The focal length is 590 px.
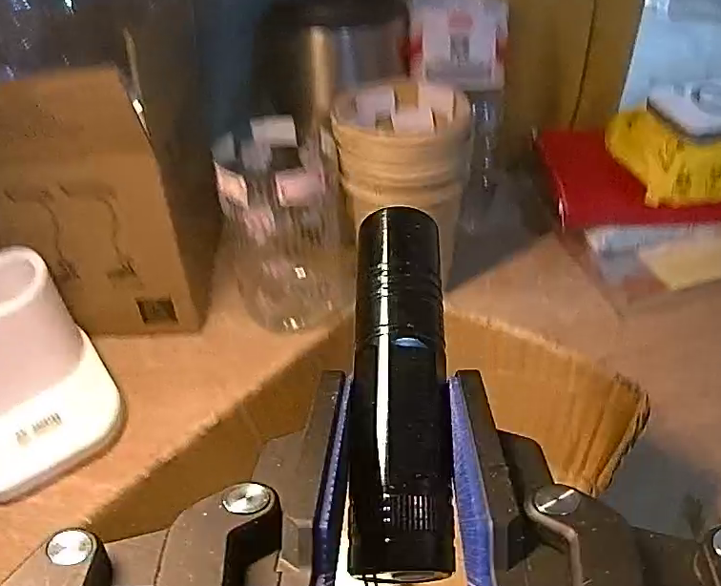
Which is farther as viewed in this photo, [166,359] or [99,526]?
[166,359]

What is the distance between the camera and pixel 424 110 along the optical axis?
0.297 m

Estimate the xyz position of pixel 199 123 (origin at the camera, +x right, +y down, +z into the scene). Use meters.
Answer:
(-0.099, -0.102, 0.341)

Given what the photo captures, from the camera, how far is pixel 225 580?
6.9 centimetres

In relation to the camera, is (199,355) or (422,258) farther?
(199,355)

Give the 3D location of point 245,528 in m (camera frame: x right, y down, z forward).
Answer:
(-0.017, 0.034, 0.079)

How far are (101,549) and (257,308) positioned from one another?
257 millimetres

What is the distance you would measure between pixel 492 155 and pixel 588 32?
122 mm

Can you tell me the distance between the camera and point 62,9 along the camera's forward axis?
0.908ft

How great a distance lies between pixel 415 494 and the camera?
0.106 m

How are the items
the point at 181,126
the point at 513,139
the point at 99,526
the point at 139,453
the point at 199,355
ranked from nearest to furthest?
1. the point at 99,526
2. the point at 139,453
3. the point at 181,126
4. the point at 199,355
5. the point at 513,139

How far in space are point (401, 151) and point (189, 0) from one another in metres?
0.164

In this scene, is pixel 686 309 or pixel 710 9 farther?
pixel 710 9

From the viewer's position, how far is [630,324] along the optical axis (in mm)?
319

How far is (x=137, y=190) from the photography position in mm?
272

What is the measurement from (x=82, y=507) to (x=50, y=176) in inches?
6.39

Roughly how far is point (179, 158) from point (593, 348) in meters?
0.249

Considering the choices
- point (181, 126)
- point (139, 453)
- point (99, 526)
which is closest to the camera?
point (99, 526)

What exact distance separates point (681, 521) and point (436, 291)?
0.189m

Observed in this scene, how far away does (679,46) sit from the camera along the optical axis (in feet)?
5.938

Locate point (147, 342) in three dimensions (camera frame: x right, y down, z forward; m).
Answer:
(-0.126, 0.031, 0.334)

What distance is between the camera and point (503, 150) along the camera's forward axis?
42.0cm

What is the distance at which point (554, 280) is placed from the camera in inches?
13.97
